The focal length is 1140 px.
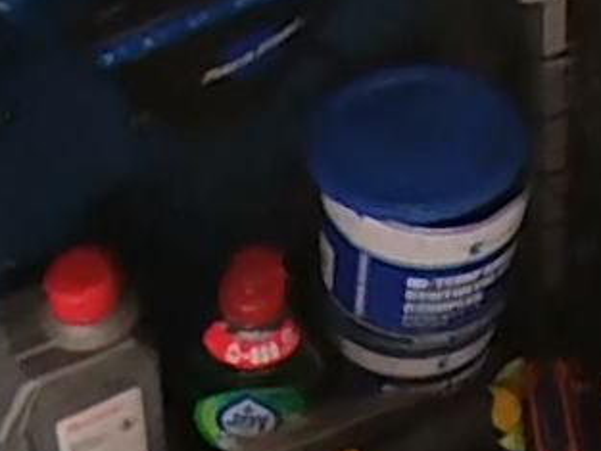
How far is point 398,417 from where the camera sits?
61.4 centimetres

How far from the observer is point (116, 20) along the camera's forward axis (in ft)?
1.42

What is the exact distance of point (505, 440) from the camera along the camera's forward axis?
0.62 m

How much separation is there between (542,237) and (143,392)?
0.23m

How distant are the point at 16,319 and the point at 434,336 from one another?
20.4 centimetres

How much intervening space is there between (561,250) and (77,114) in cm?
27.8

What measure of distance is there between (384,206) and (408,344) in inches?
3.64

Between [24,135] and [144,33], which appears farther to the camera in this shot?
[24,135]

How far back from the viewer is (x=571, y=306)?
0.63m

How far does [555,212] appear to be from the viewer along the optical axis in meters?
0.61

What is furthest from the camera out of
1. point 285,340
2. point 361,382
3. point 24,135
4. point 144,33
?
point 361,382

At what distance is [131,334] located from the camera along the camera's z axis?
0.51 metres

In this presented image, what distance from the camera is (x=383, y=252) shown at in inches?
20.81

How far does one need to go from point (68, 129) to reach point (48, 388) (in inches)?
4.43

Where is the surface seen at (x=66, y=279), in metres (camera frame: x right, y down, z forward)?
(-0.100, 0.023, 0.486)

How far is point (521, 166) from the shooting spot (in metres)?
0.56

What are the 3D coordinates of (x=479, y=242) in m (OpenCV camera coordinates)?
(0.082, 0.008, 0.522)

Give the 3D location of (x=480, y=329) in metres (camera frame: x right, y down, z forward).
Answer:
(0.092, 0.053, 0.579)

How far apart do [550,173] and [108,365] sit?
9.92 inches

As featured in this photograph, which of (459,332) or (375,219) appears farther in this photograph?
(459,332)

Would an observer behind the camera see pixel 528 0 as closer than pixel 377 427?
Yes

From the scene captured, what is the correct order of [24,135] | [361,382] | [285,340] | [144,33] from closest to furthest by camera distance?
[144,33] < [24,135] < [285,340] < [361,382]

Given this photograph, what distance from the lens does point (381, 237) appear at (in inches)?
20.55
